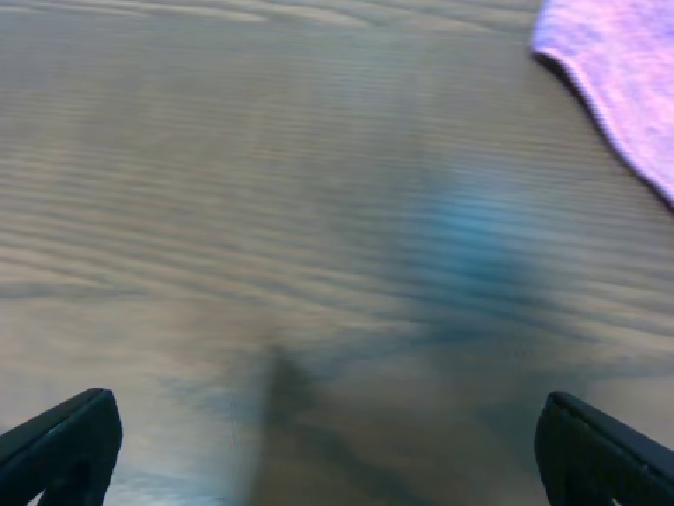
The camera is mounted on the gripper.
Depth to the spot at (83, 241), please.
0.208 m
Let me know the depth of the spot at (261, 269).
0.200 m
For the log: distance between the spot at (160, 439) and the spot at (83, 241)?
0.100 m
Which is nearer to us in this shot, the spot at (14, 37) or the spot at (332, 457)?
the spot at (332, 457)
